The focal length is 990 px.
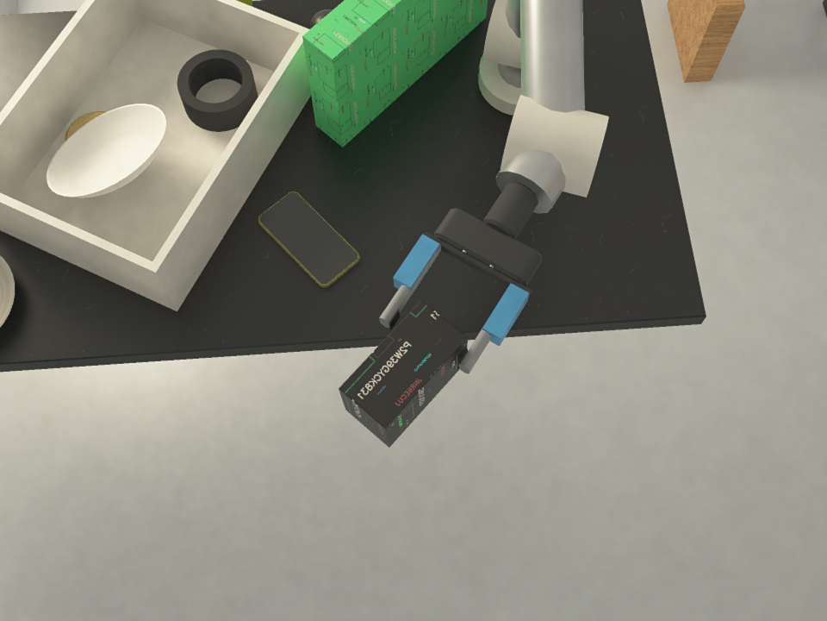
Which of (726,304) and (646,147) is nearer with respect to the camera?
(646,147)

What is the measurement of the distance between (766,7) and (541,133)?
5.756 ft

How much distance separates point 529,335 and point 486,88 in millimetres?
363

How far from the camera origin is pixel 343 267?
1319mm

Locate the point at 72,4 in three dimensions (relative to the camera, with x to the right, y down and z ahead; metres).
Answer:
(-0.876, -0.786, 2.548)

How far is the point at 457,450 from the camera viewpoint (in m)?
2.091

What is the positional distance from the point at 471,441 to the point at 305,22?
978 mm

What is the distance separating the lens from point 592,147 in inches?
42.64

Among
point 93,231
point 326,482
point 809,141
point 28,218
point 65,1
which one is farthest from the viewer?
point 65,1

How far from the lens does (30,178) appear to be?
137.7cm

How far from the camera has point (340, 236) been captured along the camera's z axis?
4.388ft

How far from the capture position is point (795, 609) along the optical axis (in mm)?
1966

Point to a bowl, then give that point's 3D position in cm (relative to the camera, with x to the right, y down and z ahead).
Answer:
(108, 152), at (-41.6, -21.5, 134.8)

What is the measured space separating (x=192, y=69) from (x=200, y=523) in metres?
1.010

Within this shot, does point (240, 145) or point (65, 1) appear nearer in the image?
point (240, 145)

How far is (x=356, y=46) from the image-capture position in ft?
4.076

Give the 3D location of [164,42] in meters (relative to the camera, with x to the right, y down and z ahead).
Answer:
(-0.370, -0.397, 1.469)

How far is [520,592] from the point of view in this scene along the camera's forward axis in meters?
1.977
